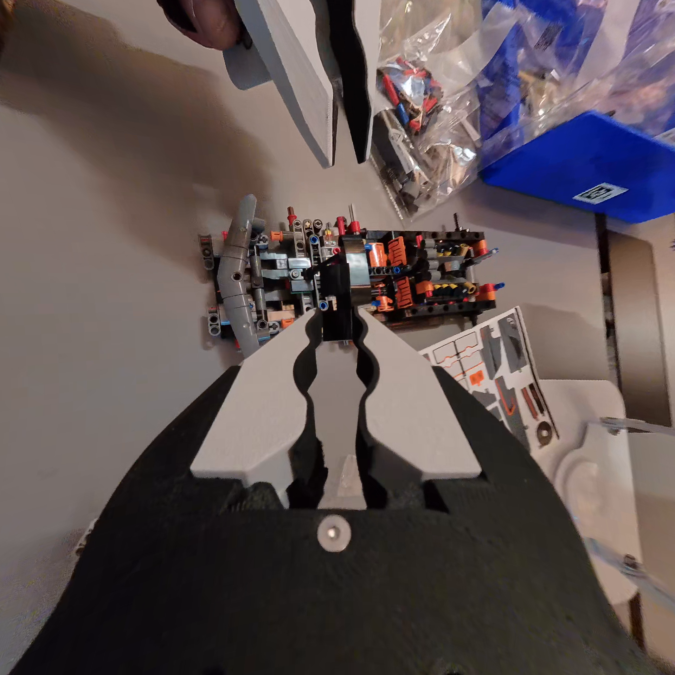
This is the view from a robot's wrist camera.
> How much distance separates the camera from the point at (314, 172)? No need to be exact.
Approximately 25 centimeters
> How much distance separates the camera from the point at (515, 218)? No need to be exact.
Approximately 32 centimeters
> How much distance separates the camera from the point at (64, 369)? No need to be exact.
Approximately 18 centimeters
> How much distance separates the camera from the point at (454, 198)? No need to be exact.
Approximately 29 centimeters
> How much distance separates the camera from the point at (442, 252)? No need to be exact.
Approximately 24 centimeters
